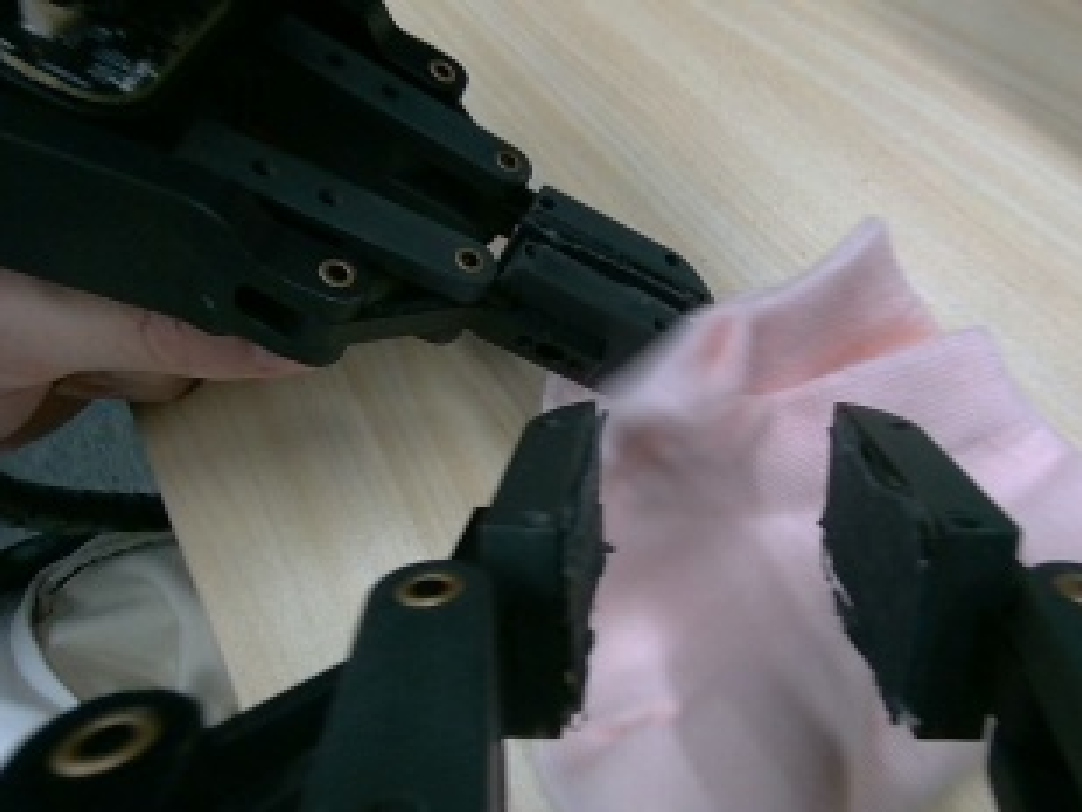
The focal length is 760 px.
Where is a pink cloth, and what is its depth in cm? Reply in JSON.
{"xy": [737, 743], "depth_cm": 12.6}
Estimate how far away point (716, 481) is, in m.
0.138
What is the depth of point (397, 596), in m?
0.065
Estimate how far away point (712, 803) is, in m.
0.123
